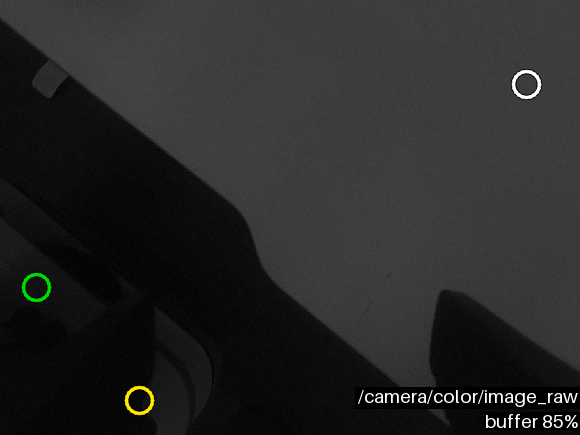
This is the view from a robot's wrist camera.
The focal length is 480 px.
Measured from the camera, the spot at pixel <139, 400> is 110 mm away.
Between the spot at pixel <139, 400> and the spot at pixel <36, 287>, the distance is 491 mm.
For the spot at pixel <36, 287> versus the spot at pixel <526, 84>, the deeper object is the spot at pixel <36, 287>.
